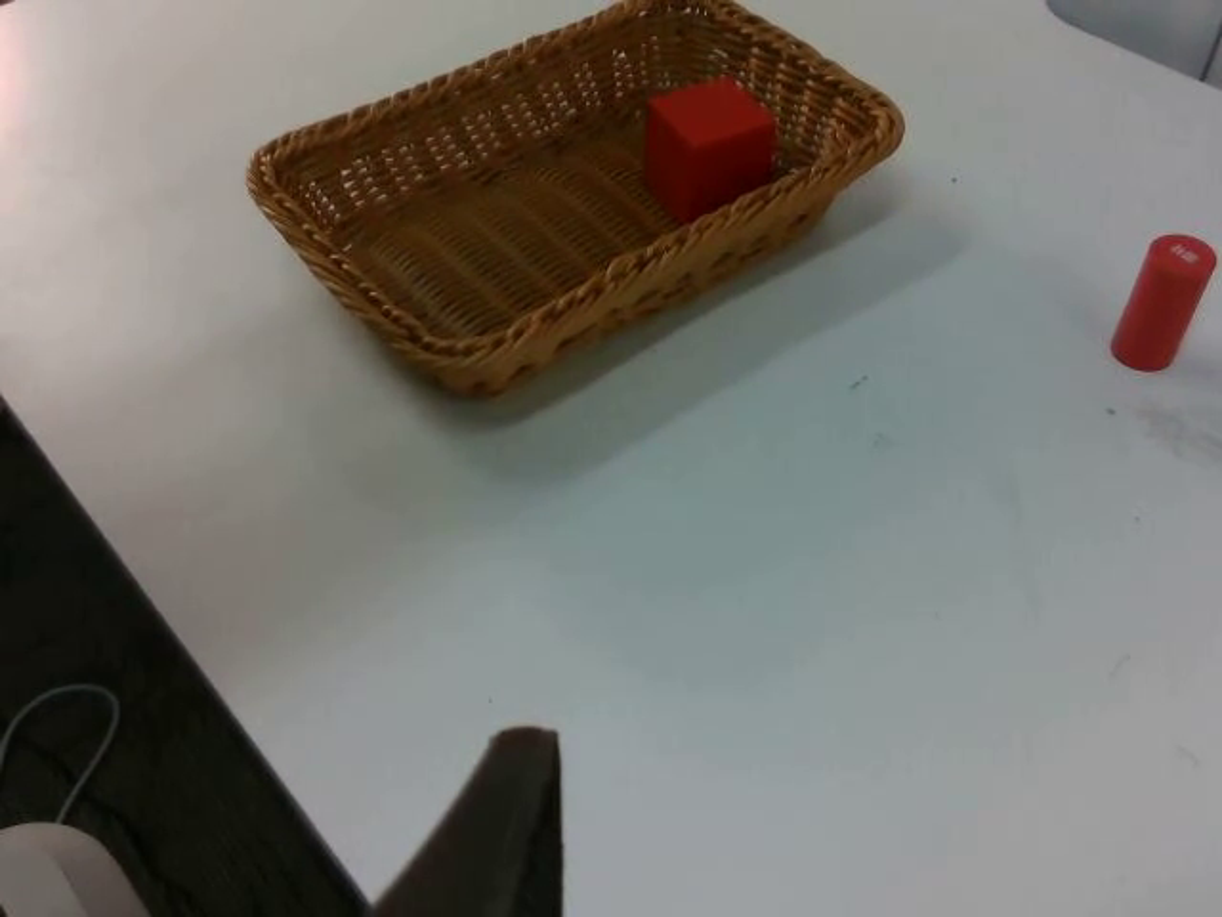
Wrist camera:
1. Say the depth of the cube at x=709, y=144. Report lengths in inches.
That's 22.4 in.
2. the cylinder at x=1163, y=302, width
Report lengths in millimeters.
About 27 mm, judging by the image.
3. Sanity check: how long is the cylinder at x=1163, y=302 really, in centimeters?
6.6 cm end to end.
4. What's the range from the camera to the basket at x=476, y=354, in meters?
Around 0.489 m.
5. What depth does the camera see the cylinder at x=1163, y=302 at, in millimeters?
That's 524 mm.
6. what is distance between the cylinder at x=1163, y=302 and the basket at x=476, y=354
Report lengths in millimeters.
~306 mm
